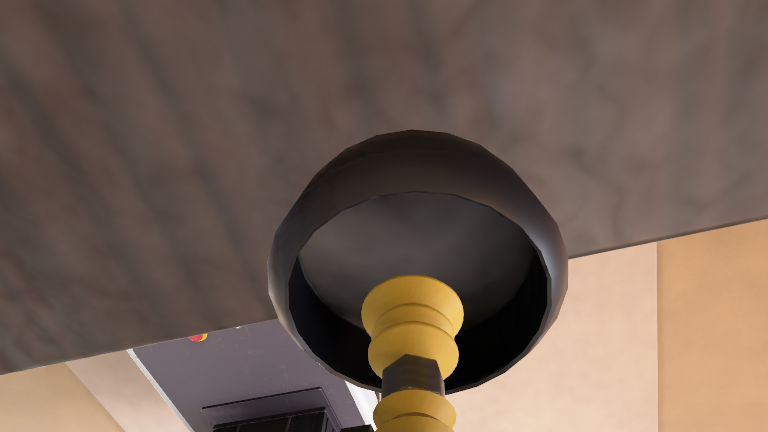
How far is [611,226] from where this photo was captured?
27.4 centimetres

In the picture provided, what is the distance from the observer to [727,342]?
52.25 inches

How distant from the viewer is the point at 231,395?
1133mm

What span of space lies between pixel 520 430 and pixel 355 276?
1599 mm

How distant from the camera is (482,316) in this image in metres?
0.148

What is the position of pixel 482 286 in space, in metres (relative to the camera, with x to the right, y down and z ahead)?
(0.029, 0.021, 0.142)

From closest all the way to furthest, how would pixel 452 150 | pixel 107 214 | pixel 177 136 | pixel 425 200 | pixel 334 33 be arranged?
pixel 452 150 < pixel 425 200 < pixel 334 33 < pixel 177 136 < pixel 107 214

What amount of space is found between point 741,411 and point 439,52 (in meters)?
1.780

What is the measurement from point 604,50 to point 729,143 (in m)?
0.088

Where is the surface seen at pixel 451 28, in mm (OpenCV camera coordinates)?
(32, -88, 223)

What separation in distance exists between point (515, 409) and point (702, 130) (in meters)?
1.409

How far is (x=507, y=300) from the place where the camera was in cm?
14.4

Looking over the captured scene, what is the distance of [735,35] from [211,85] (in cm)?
25.1

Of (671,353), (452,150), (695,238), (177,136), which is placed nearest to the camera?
(452,150)

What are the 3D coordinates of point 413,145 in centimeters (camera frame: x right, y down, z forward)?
(0.7, -1.6, 10.7)

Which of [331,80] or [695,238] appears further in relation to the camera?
[695,238]

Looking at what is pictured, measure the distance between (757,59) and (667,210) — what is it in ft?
0.277

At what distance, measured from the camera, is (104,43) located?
23.1 centimetres

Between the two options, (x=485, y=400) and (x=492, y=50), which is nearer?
(x=492, y=50)

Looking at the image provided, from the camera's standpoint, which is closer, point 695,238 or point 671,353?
point 695,238

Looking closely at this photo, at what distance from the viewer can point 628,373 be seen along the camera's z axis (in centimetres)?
137.7

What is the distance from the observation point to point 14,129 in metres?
0.256

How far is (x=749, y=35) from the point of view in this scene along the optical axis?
0.220 meters
